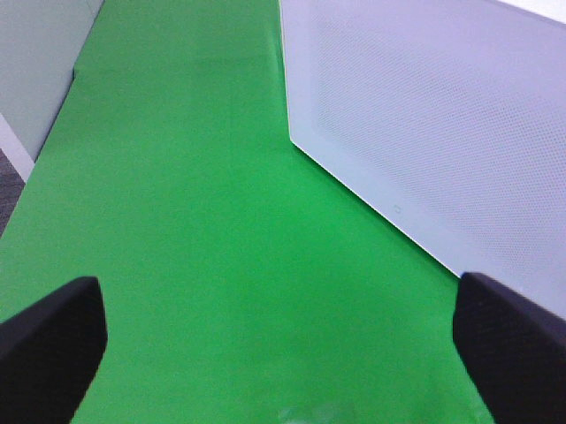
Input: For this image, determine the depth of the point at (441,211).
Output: about 38.1 cm
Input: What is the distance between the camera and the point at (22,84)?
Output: about 59.6 cm
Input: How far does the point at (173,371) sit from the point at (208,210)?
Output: about 18.2 cm
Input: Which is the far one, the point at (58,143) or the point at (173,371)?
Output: the point at (58,143)
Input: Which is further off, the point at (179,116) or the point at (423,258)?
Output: the point at (179,116)
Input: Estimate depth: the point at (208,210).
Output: about 50.0 cm
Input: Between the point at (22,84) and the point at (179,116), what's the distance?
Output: about 20.8 cm
